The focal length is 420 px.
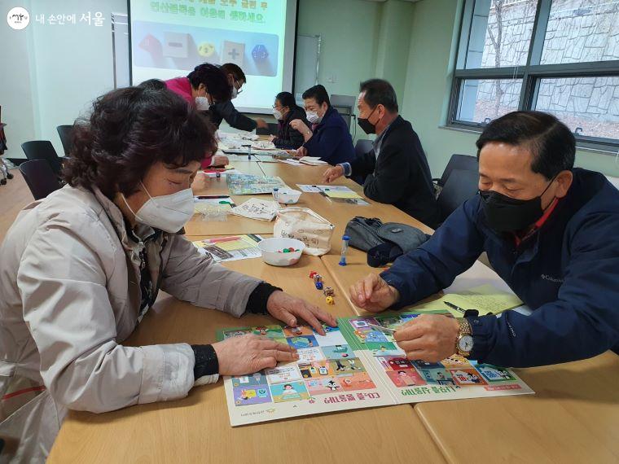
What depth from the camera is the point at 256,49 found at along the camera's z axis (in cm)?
584

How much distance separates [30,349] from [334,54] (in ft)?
20.3

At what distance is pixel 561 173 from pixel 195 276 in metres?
1.05

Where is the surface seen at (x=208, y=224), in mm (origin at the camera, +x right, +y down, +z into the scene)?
(-456, -35, 1892)

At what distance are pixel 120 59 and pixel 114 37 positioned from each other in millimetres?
270

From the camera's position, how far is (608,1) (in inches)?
130

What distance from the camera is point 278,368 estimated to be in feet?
2.98

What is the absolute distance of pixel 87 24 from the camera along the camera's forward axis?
18.4 feet

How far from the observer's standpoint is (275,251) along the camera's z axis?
1.49 metres

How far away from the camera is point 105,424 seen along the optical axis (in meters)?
0.73

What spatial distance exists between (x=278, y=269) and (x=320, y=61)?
217 inches

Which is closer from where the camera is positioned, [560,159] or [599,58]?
[560,159]

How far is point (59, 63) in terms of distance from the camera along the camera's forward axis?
5730 millimetres

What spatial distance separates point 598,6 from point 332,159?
8.21ft

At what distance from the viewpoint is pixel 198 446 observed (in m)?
0.70

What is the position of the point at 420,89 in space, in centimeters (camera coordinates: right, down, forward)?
(156, -200, 585)

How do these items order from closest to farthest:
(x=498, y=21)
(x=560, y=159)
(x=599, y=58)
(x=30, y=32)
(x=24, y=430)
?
1. (x=24, y=430)
2. (x=560, y=159)
3. (x=599, y=58)
4. (x=498, y=21)
5. (x=30, y=32)

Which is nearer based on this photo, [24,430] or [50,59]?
[24,430]

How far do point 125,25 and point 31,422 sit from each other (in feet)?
19.9

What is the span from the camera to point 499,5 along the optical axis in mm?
4566

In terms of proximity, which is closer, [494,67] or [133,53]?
[494,67]

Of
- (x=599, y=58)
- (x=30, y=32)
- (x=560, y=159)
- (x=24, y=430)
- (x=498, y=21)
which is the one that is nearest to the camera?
(x=24, y=430)

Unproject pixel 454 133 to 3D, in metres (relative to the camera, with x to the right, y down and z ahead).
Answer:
(1.76, -1.20, 5.09)
